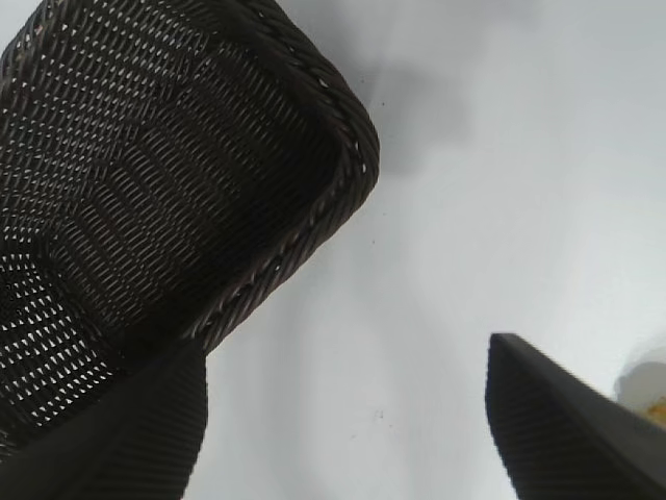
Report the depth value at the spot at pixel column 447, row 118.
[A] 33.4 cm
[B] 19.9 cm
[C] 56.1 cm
A
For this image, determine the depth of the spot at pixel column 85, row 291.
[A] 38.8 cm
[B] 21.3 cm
A
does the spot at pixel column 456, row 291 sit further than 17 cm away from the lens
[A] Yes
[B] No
A
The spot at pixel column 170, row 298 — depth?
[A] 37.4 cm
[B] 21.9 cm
A
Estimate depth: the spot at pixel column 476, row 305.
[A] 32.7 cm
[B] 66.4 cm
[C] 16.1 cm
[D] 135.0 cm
A
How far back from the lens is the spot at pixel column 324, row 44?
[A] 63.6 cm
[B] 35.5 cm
B
